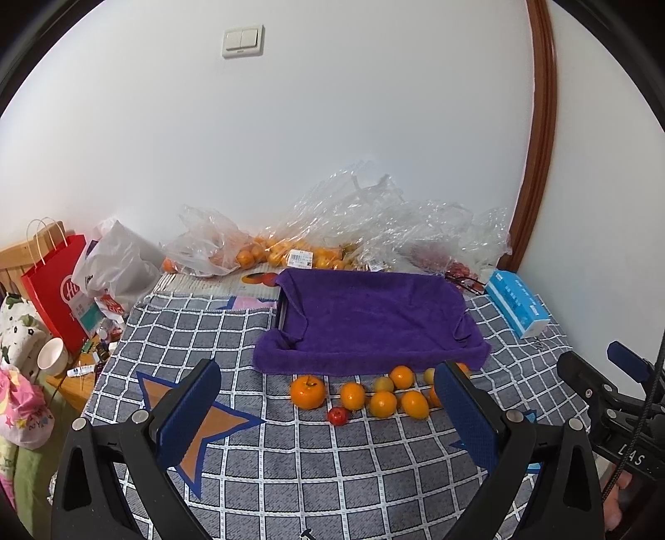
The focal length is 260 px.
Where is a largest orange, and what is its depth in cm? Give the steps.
Pixel: (307, 391)
Endpoints: (289, 392), (326, 392)
Apparent size = 326 − 289 = 37 px
Physical size ≈ 4.3 cm
Depth = focal length × physical size ÷ apparent size = 260 × 4.3 ÷ 37 = 30.2 cm
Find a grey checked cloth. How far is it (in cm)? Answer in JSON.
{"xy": [315, 469], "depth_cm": 22.2}
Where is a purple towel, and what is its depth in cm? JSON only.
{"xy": [369, 320], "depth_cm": 42.8}
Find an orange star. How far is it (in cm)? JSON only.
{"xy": [207, 432], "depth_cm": 24.2}
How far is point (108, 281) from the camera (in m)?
0.43
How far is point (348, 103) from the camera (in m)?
0.44
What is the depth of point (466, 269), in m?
0.55
